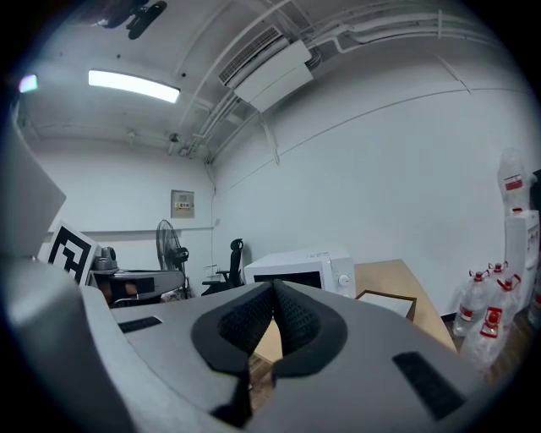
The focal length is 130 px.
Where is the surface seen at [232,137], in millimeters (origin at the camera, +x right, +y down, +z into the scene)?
(-826, -1655, 2388)

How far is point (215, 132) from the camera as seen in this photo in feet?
7.70

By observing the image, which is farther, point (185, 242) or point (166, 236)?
point (185, 242)

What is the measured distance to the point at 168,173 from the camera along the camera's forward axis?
226.9 cm

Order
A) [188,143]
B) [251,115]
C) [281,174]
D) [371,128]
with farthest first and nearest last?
[188,143]
[251,115]
[281,174]
[371,128]

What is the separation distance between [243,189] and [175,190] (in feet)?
5.11

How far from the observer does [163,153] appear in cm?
220.1

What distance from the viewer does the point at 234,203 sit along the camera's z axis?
8.021ft

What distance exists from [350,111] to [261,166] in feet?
4.74

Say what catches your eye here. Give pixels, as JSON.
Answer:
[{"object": "dark-framed shallow box", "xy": [385, 302]}]

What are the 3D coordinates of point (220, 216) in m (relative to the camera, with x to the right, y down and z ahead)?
(-1.165, 0.011, 2.808)

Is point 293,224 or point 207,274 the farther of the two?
point 207,274

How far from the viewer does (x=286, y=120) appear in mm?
1697

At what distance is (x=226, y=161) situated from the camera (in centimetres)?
278.2

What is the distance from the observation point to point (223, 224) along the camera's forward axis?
2688 millimetres

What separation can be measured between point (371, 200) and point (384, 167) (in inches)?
13.13

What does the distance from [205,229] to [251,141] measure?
6.912 feet

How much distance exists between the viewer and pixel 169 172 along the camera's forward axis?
89.88 inches
